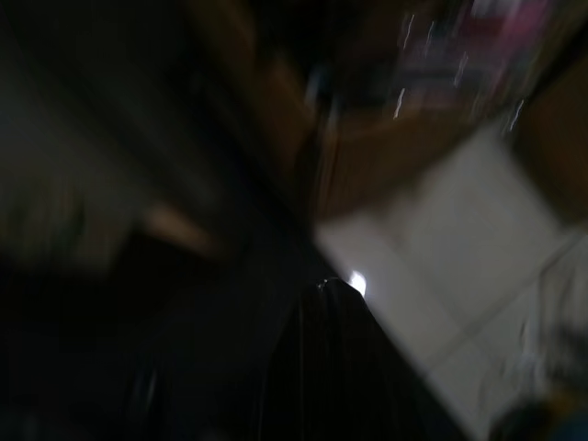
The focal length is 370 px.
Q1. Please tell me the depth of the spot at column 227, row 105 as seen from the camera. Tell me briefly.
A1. Looks like 756 millimeters.

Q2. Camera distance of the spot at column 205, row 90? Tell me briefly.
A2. Close to 770 millimeters.

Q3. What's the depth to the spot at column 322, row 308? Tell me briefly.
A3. Depth: 85 millimeters.

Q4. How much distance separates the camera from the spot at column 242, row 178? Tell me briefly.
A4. 765 millimeters, roughly.

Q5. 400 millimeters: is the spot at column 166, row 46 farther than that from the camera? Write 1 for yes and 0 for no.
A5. 1

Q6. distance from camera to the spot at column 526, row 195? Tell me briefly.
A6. It's roughly 778 millimeters from the lens.

